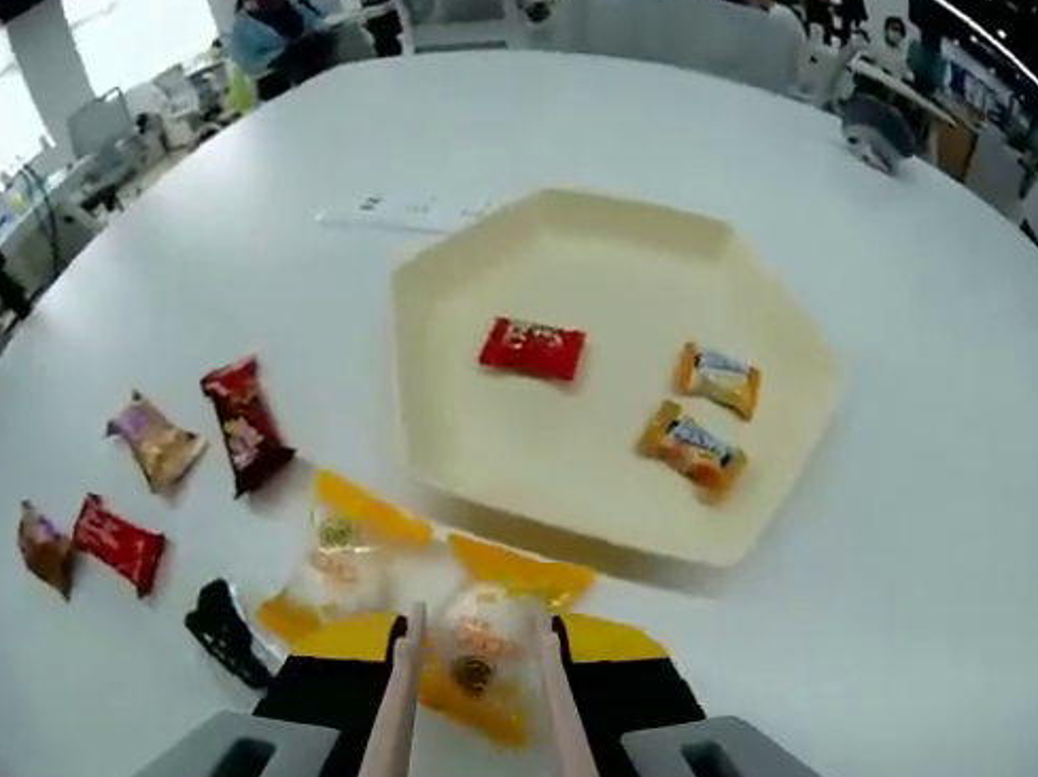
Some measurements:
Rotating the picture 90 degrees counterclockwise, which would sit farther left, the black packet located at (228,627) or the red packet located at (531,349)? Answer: The red packet.
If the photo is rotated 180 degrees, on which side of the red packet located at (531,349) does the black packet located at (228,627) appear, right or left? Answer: Right.
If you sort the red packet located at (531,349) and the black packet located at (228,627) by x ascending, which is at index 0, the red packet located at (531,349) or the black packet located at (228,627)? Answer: The black packet.
